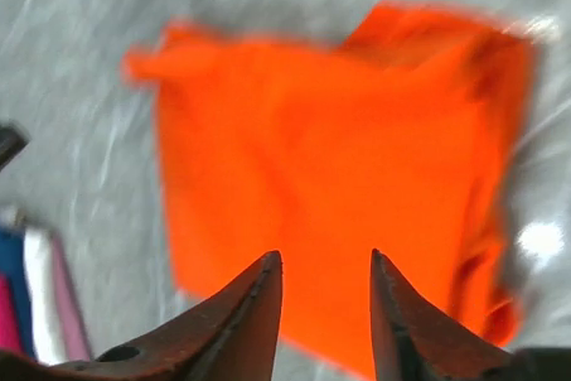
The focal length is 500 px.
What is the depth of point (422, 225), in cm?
23.8
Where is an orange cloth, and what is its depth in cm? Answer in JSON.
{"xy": [324, 154], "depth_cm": 26.9}
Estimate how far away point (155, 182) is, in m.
0.41
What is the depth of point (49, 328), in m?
0.54
